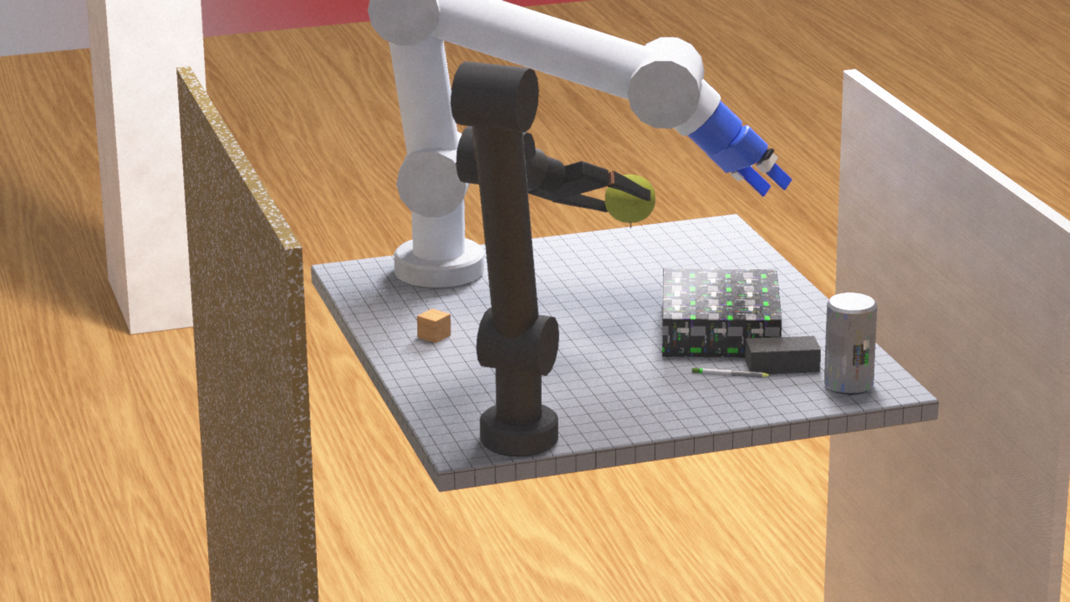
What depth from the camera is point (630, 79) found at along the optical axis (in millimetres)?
3633

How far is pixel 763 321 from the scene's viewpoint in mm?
3522

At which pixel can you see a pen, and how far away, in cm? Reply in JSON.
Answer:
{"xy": [729, 372], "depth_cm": 348.6}

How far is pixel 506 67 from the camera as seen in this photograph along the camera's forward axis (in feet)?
10.018

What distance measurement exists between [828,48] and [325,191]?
1840 mm

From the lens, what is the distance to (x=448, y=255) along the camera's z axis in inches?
149.39

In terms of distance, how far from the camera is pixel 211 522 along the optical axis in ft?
12.927

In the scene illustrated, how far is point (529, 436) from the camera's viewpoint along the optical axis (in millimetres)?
3253

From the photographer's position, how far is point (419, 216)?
3.778 metres

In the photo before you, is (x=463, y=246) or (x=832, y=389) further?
(x=463, y=246)

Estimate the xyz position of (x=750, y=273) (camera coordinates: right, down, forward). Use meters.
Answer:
(0.305, -0.039, 3.675)

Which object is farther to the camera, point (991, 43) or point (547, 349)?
point (991, 43)

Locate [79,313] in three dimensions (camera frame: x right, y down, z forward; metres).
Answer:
(-1.028, 0.029, 5.851)

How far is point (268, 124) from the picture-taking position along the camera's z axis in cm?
707.7

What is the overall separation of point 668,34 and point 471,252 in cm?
409.7

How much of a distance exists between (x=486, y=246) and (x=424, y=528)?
69.89 inches

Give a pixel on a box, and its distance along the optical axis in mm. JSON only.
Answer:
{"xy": [718, 311], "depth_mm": 3549}

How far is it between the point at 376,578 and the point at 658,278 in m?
1.129

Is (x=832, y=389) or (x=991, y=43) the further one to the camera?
(x=991, y=43)
